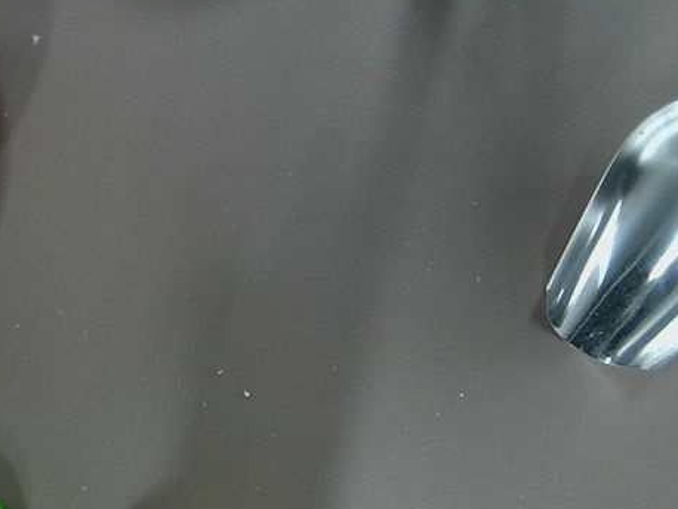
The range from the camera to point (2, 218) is 40.2 cm.
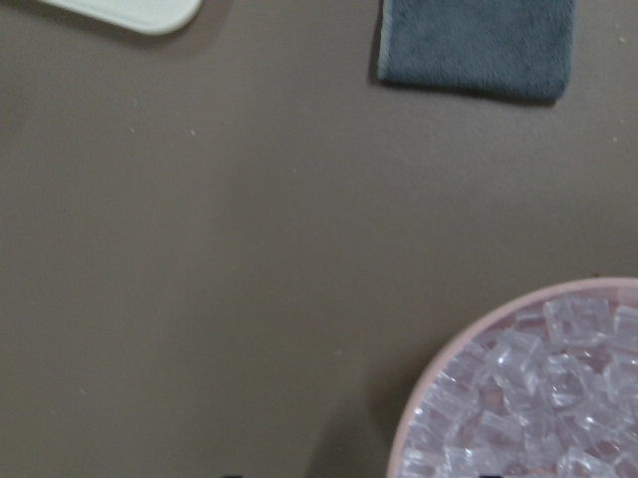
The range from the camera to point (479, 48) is 30.2 cm.
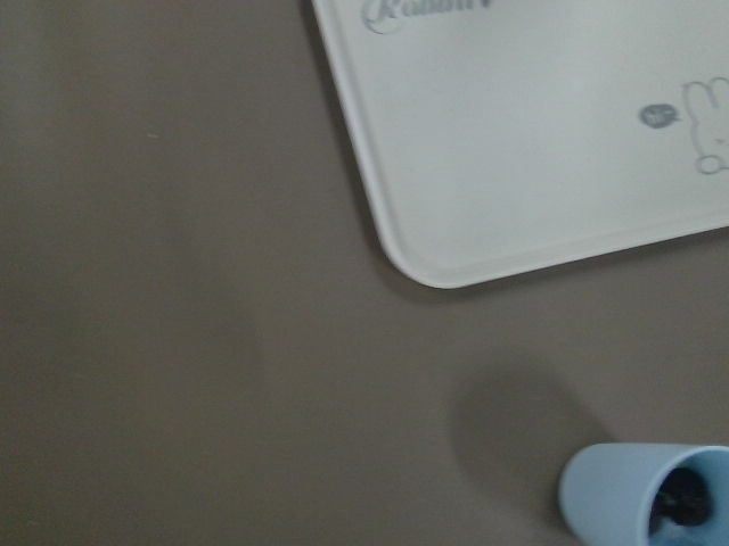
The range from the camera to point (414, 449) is 28.1 cm.
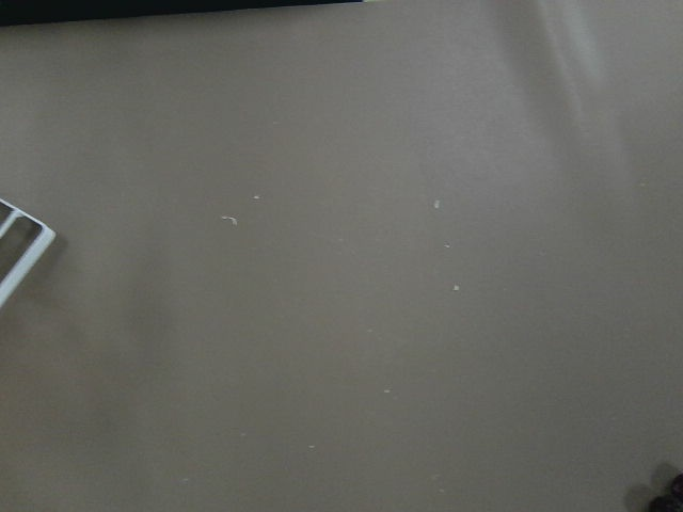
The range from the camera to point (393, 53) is 42.9 cm.
